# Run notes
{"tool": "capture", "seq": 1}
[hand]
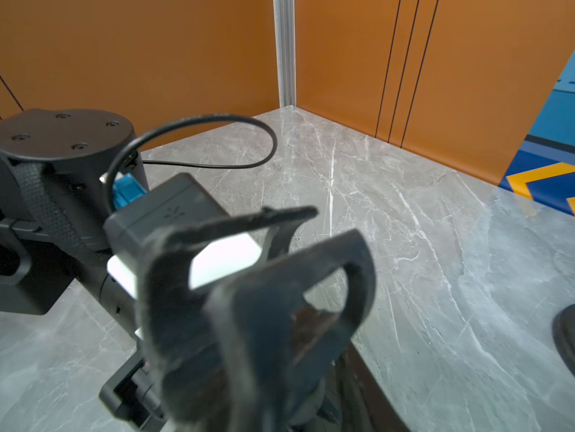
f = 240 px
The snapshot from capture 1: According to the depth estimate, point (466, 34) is 394 millimetres from the camera.
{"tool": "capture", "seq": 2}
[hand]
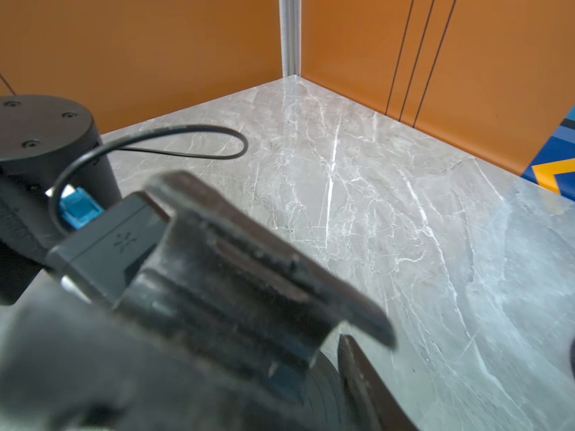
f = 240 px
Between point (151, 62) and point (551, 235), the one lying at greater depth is point (151, 62).
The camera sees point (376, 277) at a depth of 271 millimetres.
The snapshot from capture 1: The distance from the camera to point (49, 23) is 433 millimetres.
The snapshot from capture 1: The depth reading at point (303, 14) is 635 millimetres.
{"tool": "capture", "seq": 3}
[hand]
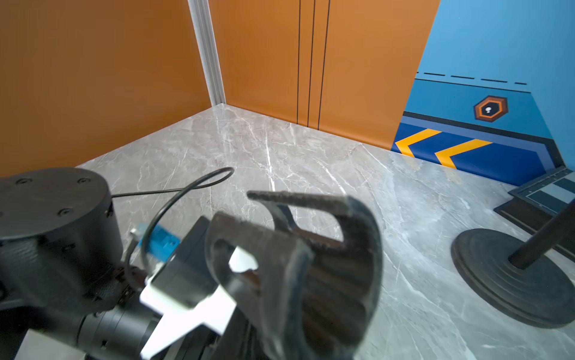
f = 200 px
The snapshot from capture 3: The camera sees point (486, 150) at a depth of 404 millimetres.
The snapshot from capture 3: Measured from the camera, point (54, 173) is 128 millimetres away.
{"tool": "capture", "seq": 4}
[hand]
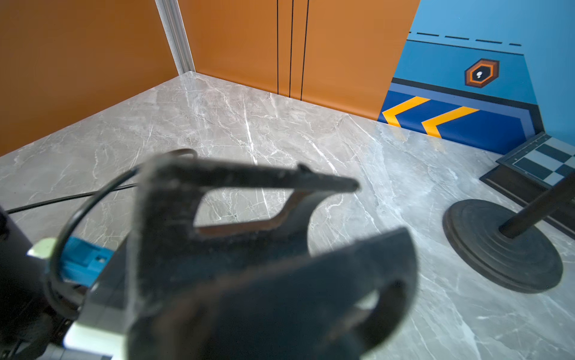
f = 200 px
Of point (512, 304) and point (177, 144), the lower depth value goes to point (512, 304).
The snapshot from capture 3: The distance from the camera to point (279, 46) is 543 millimetres.
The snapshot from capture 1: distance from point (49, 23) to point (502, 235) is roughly 810 millimetres
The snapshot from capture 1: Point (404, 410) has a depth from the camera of 202 millimetres.
